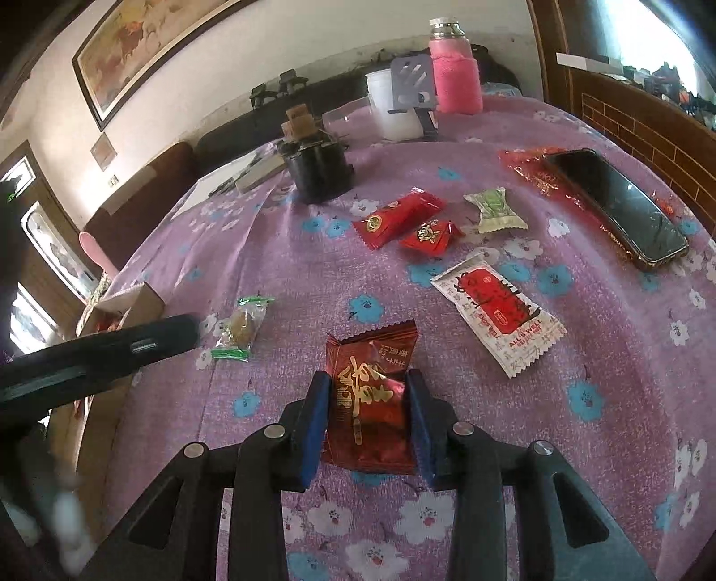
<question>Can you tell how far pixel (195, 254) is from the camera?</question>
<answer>29.3 cm</answer>
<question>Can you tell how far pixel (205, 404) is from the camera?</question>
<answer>15.5 cm</answer>
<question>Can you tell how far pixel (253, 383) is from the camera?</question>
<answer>15.6 cm</answer>
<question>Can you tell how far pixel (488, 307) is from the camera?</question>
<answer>13.2 cm</answer>
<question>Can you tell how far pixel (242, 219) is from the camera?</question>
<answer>30.7 cm</answer>
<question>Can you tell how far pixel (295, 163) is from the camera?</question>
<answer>23.8 cm</answer>
